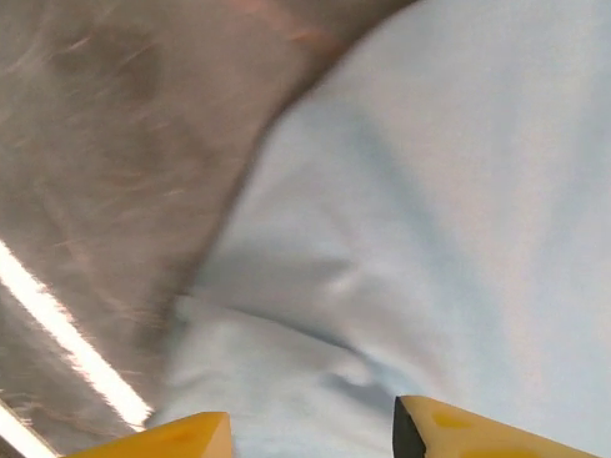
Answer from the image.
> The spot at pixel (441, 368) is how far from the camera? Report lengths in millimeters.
~231 millimeters
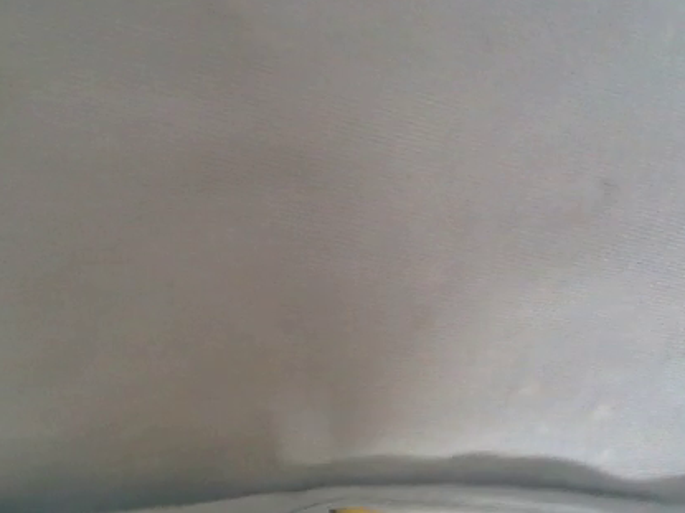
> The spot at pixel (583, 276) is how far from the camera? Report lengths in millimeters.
~102 millimeters
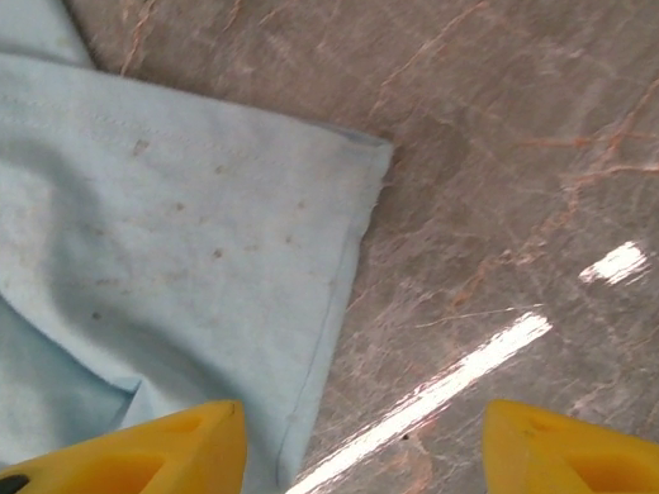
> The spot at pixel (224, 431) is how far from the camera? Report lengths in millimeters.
~83 millimeters
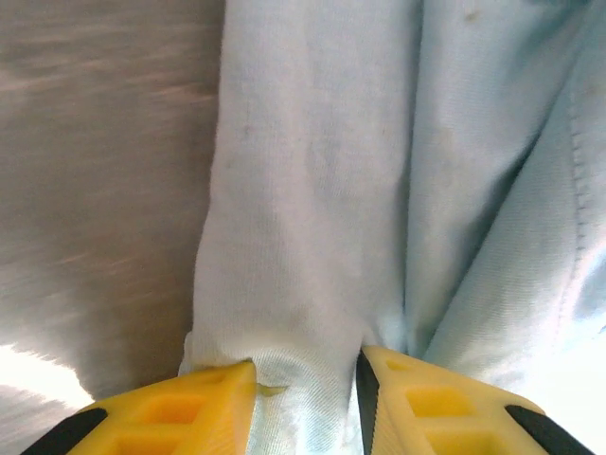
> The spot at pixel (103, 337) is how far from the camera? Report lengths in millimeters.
~73 millimeters
